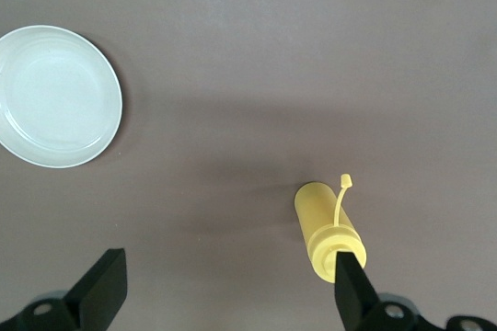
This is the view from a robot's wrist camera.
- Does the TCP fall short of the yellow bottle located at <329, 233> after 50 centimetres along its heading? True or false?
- false
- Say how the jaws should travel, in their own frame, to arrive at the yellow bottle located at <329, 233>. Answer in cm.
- 9.2 centimetres right, 7.9 centimetres down, 21.5 centimetres forward
